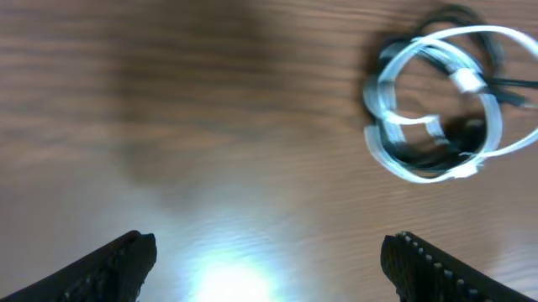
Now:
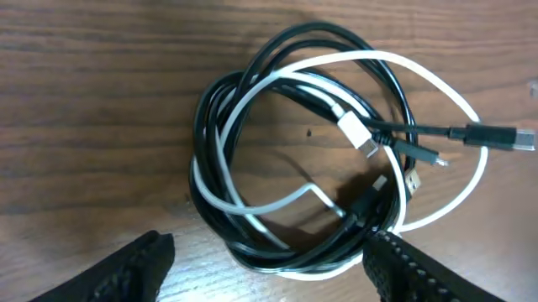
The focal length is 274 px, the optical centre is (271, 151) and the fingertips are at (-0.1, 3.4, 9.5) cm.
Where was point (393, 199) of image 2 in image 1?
[486, 132]
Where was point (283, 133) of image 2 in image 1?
[412, 82]
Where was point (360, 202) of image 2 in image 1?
[461, 133]
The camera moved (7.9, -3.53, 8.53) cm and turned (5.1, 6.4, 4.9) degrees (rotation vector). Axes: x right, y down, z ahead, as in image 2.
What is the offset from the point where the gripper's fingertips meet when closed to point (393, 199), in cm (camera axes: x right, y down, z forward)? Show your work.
In image 1: (486, 132)
Lens distortion: small
Without the rotation = (486, 132) rotated by (-5.1, -6.4, -4.9) degrees = (438, 141)
Parallax in y = 141 − 199 = -58 px
Pixels from centre = 141 − 151 = -10 px
Depth = (focal length × move down − pixels from centre × move ahead) ÷ parallax = (274 × (-3.53) − (-10) × 8.53) ÷ (-58) = (-967.22 − (-85.3)) ÷ (-58) = -881.92 ÷ (-58) = 15.2 cm
Right of the camera = (x − centre x) × depth ÷ focal length = (393 − 271) × 15.2 ÷ 274 = 6.8 cm
Down from the camera = (y − centre y) × depth ÷ focal length = (199 − 151) × 15.2 ÷ 274 = 2.7 cm
From the fingertips = (right, down, depth) − fingertips = (6.8, 2.7, 15.2) − (-0.1, 3.4, 9.5) = (6.9, -0.7, 5.7) cm
If I closed now, would that point be between the fingertips? no
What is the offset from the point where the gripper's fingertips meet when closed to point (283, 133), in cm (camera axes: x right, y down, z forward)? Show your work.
In image 1: (412, 82)
Lens distortion: small
Without the rotation = (412, 82) rotated by (-5.1, -6.4, -4.9) degrees = (368, 100)
Parallax in x = 368 − 283 = 85 px
Pixels from centre = 368 − 271 = 97 px
Depth = (focal length × move right − pixels from centre × move ahead) ÷ parallax = (274 × 7.9 − 97 × 8.53) ÷ 85 = (2164.6 − 827.41) ÷ 85 = 1337.19 ÷ 85 = 15.7 cm
Right of the camera = (x − centre x) × depth ÷ focal length = (283 − 271) × 15.7 ÷ 274 = 0.7 cm
Down from the camera = (y − centre y) × depth ÷ focal length = (133 − 151) × 15.7 ÷ 274 = -1.0 cm
From the fingertips = (right, down, depth) − fingertips = (0.7, -1.0, 15.7) − (-0.1, 3.4, 9.5) = (0.8, -4.4, 6.2) cm
If I closed now, would that point be between the fingertips? no
